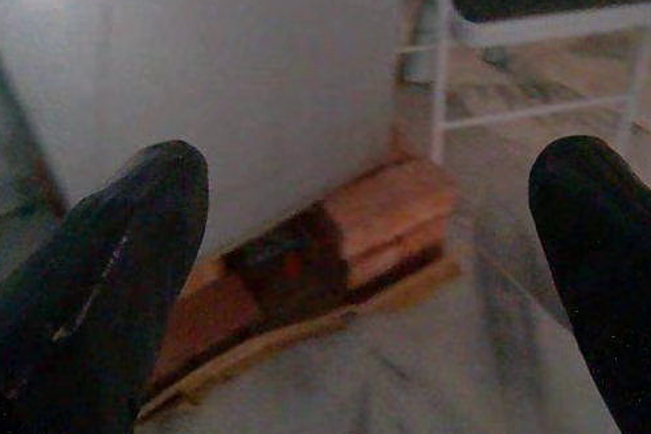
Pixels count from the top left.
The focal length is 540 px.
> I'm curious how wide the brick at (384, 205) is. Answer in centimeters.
Maybe 9.6 centimeters.
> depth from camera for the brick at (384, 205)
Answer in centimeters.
That's 80.0 centimeters.
